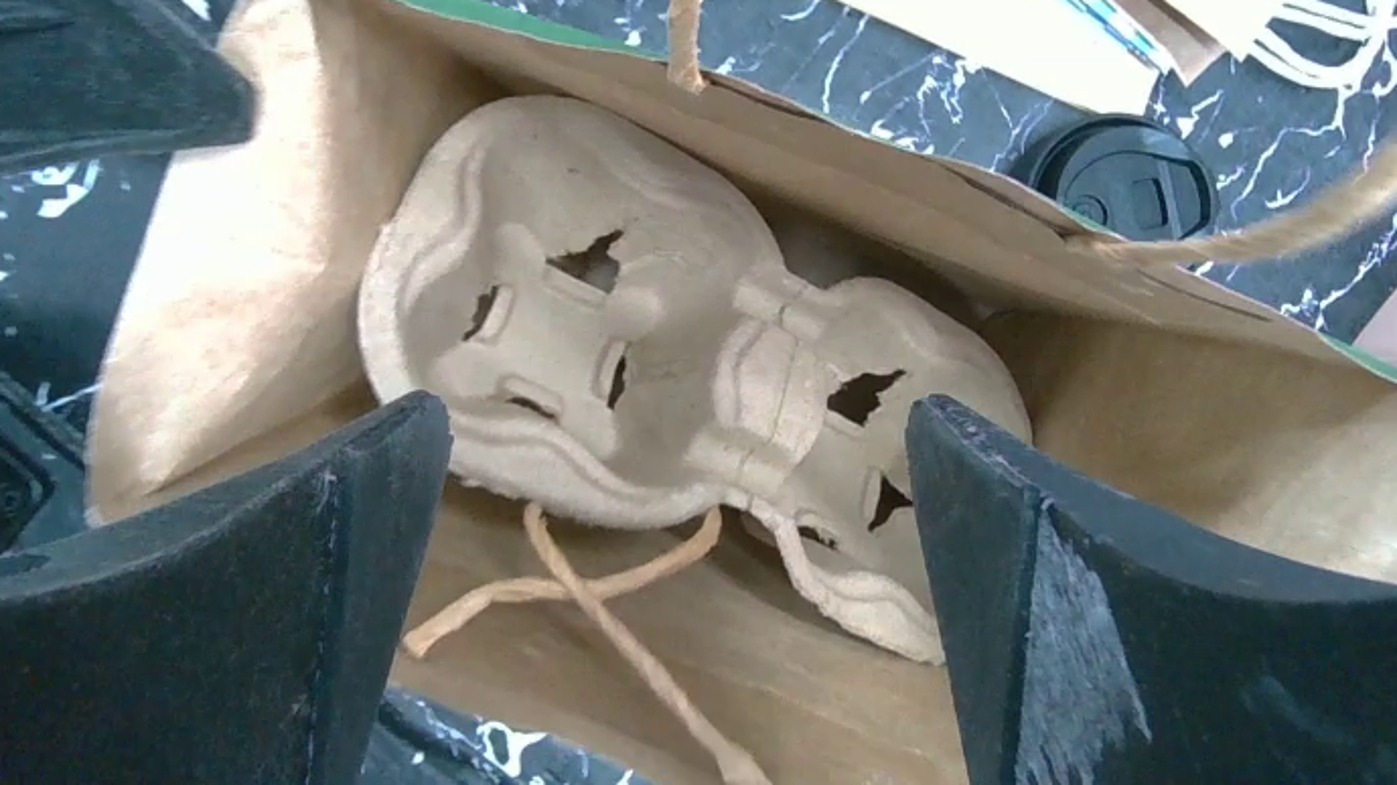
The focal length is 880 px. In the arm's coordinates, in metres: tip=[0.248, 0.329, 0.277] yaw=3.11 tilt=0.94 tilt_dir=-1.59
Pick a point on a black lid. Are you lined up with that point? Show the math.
Black lid: pixel (1118, 167)
Going straight down, the gripper lands at: (700, 382)
Gap right in the image ≈ 0.181 m
Gap up in the image ≈ 0.092 m
Image right, in the arm's axes = (cos(yaw), sin(yaw)) = (cos(3.11), sin(3.11)) = (-1.000, 0.032)
Image up, in the arm's axes = (-sin(yaw), cos(yaw)) = (-0.032, -1.000)
Move = gap right * image right + gap up * image up = 0.181 * (-1.000, 0.032) + 0.092 * (-0.032, -1.000) = (-0.184, -0.086) m
New position = tip + move = (0.248, 0.329) + (-0.184, -0.086) = (0.064, 0.243) m
Length of the move = sqrt((-0.184)^2 + (-0.086)^2) = 0.203 m
Lined up (within 0.02 m)? 0.203 >= 0.02, so no
